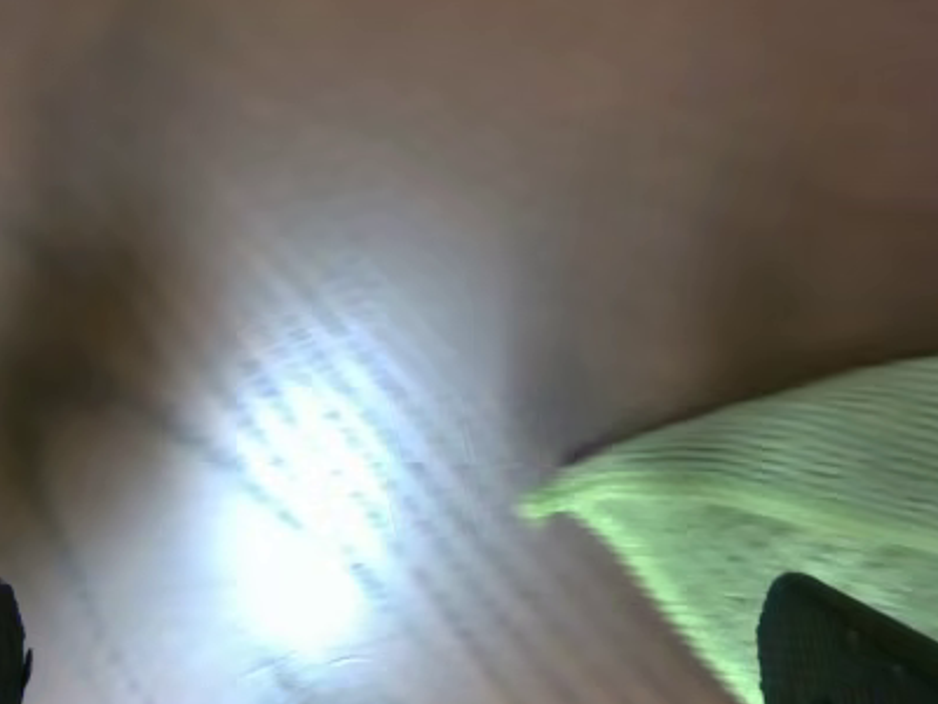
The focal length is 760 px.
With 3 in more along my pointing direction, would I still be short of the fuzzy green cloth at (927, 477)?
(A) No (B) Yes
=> (A)
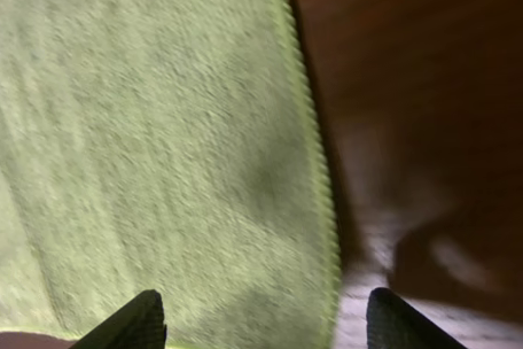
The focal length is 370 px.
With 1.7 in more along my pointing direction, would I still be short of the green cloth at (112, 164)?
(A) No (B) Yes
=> (B)
